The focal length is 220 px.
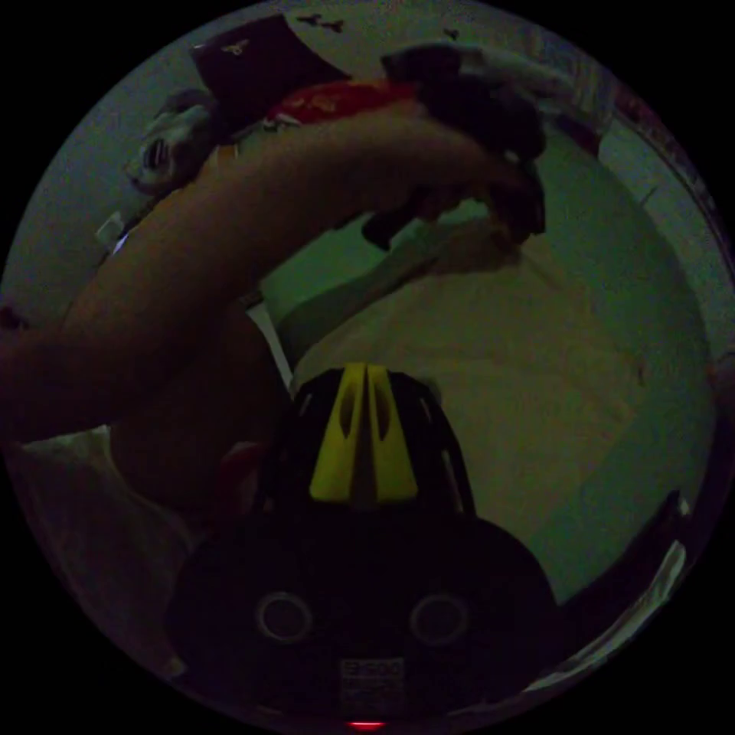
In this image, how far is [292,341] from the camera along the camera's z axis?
281 millimetres
